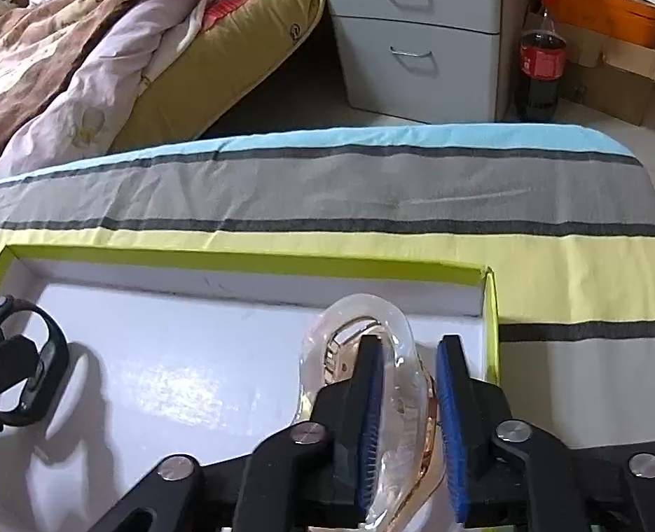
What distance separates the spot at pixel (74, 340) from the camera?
20.3 cm

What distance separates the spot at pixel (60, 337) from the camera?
18.9 cm

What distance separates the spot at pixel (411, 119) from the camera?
98.7 cm

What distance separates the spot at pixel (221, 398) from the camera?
16.9 cm

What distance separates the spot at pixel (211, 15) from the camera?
70.1 cm

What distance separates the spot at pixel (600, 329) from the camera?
14.6 cm

